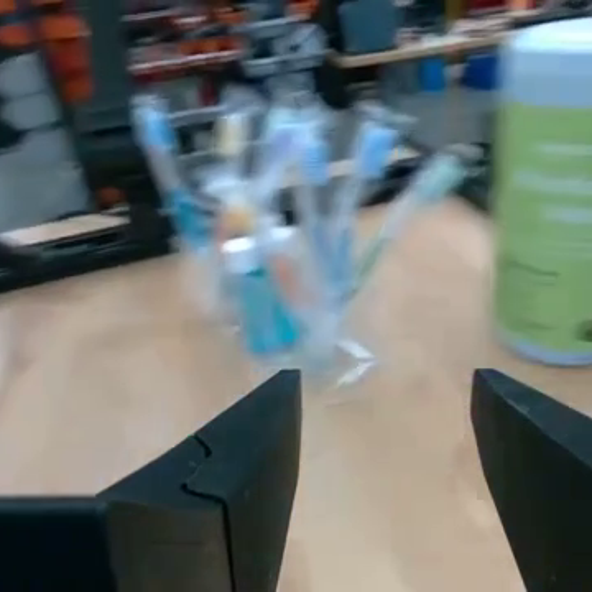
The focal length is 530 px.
### My fingers vs the blue tube at column 259, row 296: how far apart, left to right (centimeters)? Answer in a sentence.
It comes to 6.6 centimetres to the left.

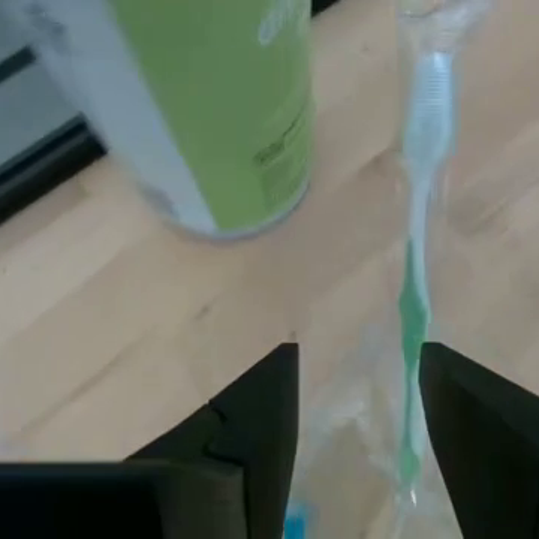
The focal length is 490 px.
### My fingers vs the green-handled toothbrush at column 418, row 285: how far apart, left to right (centimeters)? Answer in a sentence.
It comes to 4.8 centimetres to the right.

